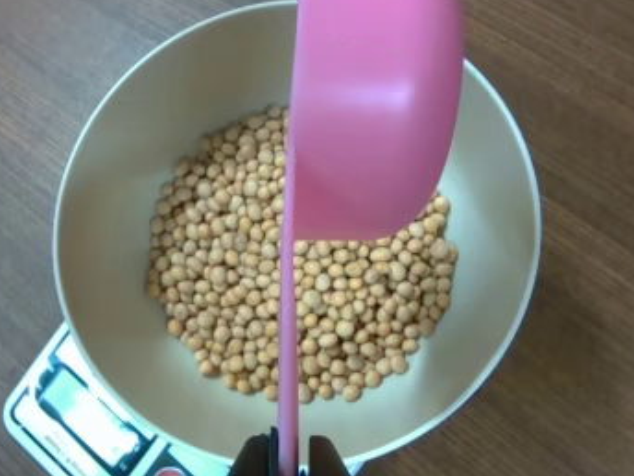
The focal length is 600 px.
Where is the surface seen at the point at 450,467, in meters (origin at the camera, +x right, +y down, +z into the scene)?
(0.060, 0.104, 0.272)

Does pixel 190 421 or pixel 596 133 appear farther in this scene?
pixel 596 133

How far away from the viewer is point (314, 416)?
235mm

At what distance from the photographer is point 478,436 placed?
275mm

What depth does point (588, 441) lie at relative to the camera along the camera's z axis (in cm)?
27.0

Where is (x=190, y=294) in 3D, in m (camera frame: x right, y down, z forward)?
(-0.054, 0.024, 0.252)

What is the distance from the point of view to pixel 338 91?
10.8cm

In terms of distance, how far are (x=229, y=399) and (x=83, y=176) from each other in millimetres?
103

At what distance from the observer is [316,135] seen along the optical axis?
0.357 feet

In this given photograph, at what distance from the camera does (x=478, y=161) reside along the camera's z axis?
22.5 cm

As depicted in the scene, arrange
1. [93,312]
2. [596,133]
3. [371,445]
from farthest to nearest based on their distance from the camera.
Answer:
[596,133]
[93,312]
[371,445]

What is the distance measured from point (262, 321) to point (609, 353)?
0.162 meters

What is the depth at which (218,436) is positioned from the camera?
20.0 cm

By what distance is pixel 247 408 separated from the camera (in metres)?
0.233

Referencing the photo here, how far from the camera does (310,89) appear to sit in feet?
0.353

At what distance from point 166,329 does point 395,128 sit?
0.170 m

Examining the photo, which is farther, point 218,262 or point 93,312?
point 218,262

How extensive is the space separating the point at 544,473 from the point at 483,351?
111 mm

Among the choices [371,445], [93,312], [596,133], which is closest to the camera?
[371,445]

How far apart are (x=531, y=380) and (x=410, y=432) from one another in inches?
4.72

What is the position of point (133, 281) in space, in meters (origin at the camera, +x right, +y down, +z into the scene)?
(-0.077, 0.018, 0.248)

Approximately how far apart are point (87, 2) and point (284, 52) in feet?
0.608

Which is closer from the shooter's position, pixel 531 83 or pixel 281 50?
pixel 281 50
